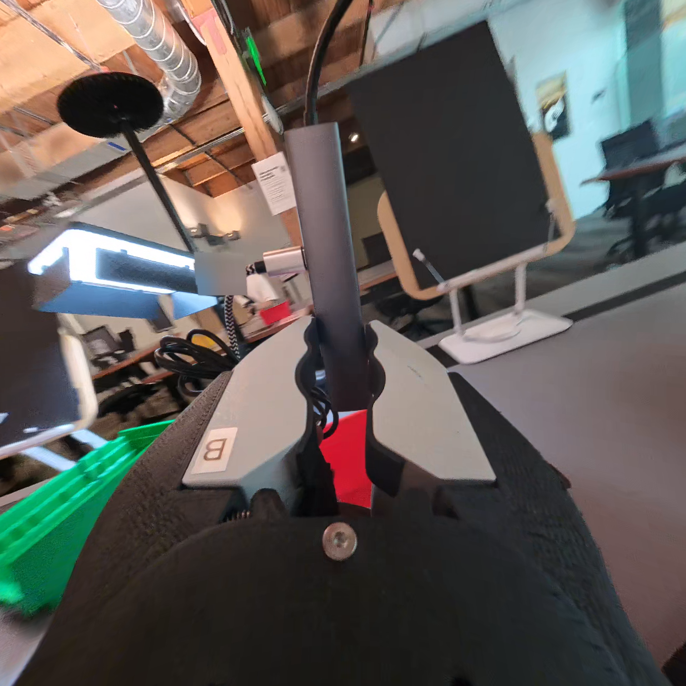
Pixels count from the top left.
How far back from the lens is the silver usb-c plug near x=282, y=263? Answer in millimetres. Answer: The silver usb-c plug near x=282, y=263 sits about 129 millimetres away.
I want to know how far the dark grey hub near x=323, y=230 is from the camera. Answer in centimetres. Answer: Roughly 11.7 centimetres.
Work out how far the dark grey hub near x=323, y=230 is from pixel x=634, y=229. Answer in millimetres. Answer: Around 3009 millimetres, point to point.
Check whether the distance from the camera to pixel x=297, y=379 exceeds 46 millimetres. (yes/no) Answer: yes
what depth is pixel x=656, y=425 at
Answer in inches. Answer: Approximately 12.7 inches.
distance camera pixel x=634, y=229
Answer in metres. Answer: Around 2.094 metres.
